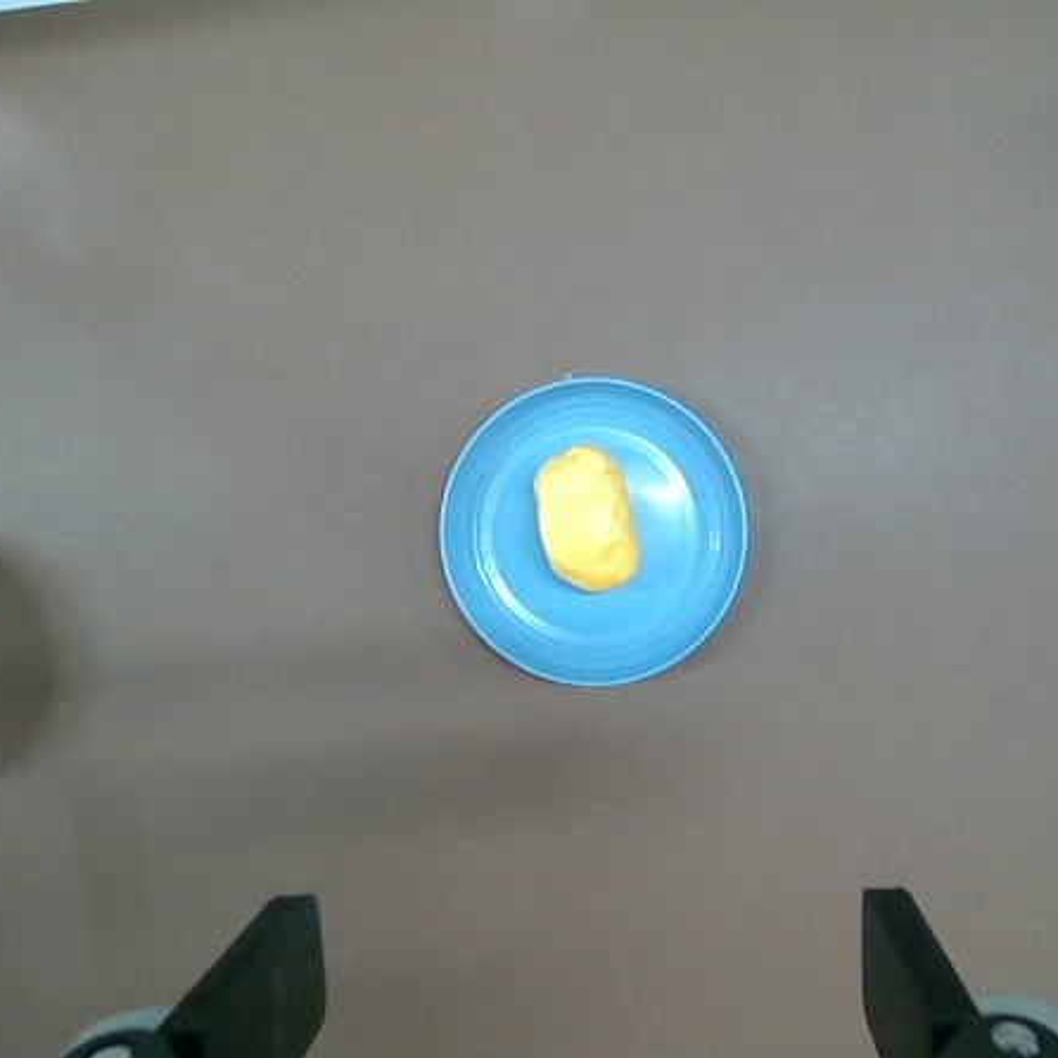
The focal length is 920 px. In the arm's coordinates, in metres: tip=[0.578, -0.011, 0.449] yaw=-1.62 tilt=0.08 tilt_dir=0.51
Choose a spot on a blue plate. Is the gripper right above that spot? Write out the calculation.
Blue plate: pixel (556, 629)
Going straight down, the gripper lands at: (659, 634)
Gap right in the image ≈ -0.067 m
Gap up in the image ≈ 0.003 m
Image right, in the arm's axes = (cos(yaw), sin(yaw)) = (cos(-1.62), sin(-1.62)) = (-0.049, -0.999)
Image up, in the arm's axes = (-sin(yaw), cos(yaw)) = (0.999, -0.049)
Move = gap right · image right + gap up · image up = -0.067 · (-0.049, -0.999) + 0.003 · (0.999, -0.049) = (0.006, 0.067) m
Goal = tip + move = (0.578, -0.011) + (0.006, 0.067) = (0.584, 0.056) m
Length of the move = √(0.006² + 0.067²) = 0.067 m
Lined up (within 0.02 m)? 0.067 ≥ 0.02, so no
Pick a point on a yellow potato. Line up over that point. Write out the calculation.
Yellow potato: pixel (582, 487)
Going straight down, the gripper lands at: (659, 634)
Gap right in the image ≈ -0.045 m
Gap up in the image ≈ 0.093 m
Image right, in the arm's axes = (cos(yaw), sin(yaw)) = (cos(-1.62), sin(-1.62)) = (-0.049, -0.999)
Image up, in the arm's axes = (-sin(yaw), cos(yaw)) = (0.999, -0.049)
Move = gap right · image right + gap up · image up = -0.045 · (-0.049, -0.999) + 0.093 · (0.999, -0.049) = (0.095, 0.040) m
Goal = tip + move = (0.578, -0.011) + (0.095, 0.040) = (0.673, 0.029) m
Length of the move = √(0.095² + 0.040²) = 0.103 m
Lined up before the move (within 0.02 m)? 0.103 ≥ 0.02, so no
